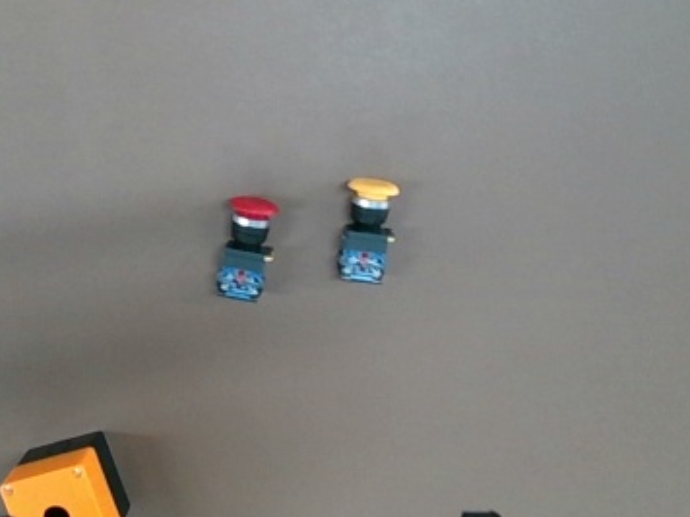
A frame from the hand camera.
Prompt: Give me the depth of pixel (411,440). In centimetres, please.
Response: Depth: 64.6 cm.

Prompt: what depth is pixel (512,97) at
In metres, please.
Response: Depth: 0.589 m.

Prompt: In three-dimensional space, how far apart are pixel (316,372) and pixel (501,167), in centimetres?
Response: It's about 22.4 cm.

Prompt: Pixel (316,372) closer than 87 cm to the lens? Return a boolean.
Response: True

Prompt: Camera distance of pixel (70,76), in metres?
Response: Roughly 0.566 m.

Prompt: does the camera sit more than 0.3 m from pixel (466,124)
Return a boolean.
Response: True

